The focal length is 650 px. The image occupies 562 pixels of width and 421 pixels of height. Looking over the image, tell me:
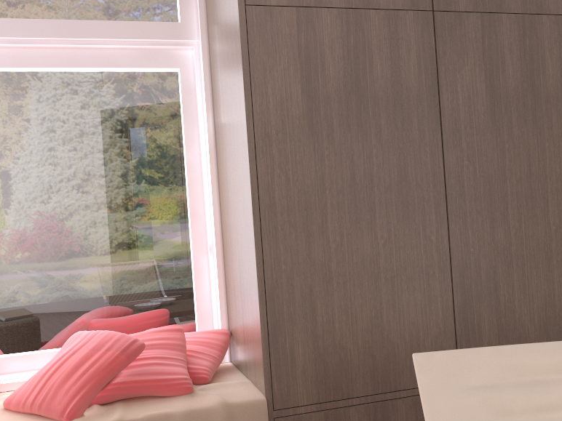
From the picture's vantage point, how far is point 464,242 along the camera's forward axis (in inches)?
89.8

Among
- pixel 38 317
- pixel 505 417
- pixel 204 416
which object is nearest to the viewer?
pixel 505 417

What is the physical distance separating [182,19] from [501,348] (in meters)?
1.88

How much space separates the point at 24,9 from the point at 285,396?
178 cm

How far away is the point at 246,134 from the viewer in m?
2.10

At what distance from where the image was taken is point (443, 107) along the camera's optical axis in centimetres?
228

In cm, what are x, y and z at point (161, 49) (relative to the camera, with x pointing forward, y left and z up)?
(273, 50, 68)

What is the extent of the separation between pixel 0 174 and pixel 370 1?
1561 mm

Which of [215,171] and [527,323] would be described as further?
[215,171]

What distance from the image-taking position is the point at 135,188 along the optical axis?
2.70 metres

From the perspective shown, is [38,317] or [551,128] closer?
[551,128]

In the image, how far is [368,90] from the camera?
2206mm

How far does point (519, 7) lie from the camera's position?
93.6 inches

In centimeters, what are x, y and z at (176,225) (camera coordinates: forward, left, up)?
(274, 44, -6)

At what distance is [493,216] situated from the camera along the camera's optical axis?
2.32 metres

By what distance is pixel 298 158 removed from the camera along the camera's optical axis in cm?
213

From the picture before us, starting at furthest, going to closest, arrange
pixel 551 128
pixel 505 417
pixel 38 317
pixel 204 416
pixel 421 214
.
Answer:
pixel 38 317 → pixel 551 128 → pixel 421 214 → pixel 204 416 → pixel 505 417

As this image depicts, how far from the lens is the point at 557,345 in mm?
1498

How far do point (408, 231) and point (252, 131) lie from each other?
0.64 meters

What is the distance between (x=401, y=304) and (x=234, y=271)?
2.14 feet

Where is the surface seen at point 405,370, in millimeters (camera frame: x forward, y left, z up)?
(2204, -428, -552)

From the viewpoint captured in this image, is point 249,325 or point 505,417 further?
point 249,325

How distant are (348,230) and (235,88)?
2.03 feet
